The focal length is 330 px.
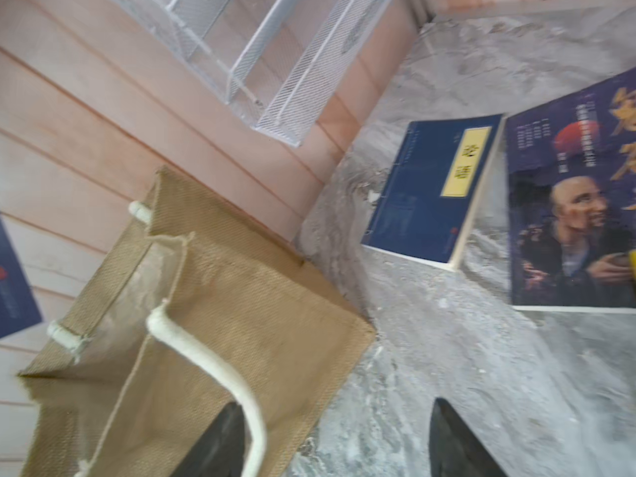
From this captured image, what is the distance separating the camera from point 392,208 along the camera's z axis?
0.438 m

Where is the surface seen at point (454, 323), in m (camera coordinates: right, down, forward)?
(0.143, 0.082, 0.339)

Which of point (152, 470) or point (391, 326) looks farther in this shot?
point (391, 326)

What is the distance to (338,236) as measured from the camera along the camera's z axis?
495 mm

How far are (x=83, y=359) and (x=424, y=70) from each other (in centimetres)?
57.8

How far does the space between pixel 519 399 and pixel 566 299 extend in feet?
0.297

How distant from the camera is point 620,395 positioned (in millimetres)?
241

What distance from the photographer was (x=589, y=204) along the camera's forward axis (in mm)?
286

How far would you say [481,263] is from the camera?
13.61 inches

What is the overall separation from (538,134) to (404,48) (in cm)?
32.5

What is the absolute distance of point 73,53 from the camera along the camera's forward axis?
0.363 m

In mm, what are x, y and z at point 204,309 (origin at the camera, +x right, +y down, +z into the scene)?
(-83, 48, 253)

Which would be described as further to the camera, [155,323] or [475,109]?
[475,109]

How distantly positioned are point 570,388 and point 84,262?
533mm

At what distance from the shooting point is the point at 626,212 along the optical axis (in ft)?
0.874

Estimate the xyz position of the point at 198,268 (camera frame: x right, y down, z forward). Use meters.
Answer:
(-0.083, 0.019, 0.239)

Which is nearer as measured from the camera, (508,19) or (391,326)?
(391,326)

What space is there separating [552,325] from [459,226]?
12.6 cm

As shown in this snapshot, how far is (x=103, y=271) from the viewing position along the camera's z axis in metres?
0.372

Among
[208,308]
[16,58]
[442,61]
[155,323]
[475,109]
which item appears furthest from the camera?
[442,61]

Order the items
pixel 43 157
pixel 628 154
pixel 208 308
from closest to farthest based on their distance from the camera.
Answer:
pixel 208 308 < pixel 628 154 < pixel 43 157

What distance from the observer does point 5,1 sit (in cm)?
32.6

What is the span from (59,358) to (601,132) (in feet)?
1.906
